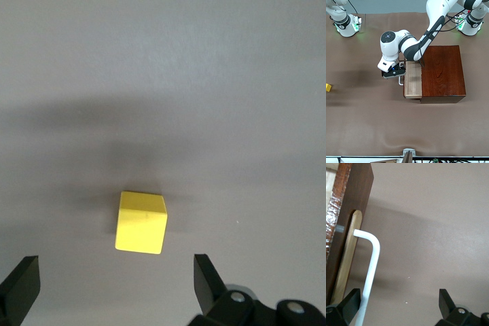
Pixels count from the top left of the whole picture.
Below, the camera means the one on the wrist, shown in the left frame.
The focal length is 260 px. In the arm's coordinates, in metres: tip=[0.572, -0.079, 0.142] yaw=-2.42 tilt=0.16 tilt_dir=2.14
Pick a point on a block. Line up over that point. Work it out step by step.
Block: pixel (140, 221)
Going straight down, the gripper lands at: (126, 180)
Error right in the picture ≈ 0.017 m
Error up in the picture ≈ -0.027 m
Picture right, in the arm's axes = (cos(yaw), sin(yaw)) = (cos(-2.42), sin(-2.42)) = (-0.751, -0.661)
Picture up, in the arm's axes = (-sin(yaw), cos(yaw)) = (0.661, -0.751)
Move = error right × picture right + error up × picture up = 0.017 × (-0.751, -0.661) + (-0.027) × (0.661, -0.751) = (-0.031, 0.009) m
Target = tip + move = (0.572, -0.079) + (-0.031, 0.009) = (0.541, -0.070) m
Length of the move = √((-0.031)² + 0.009²) = 0.032 m
Lined up before moving (within 0.02 m)? 0.032 ≥ 0.02, so no
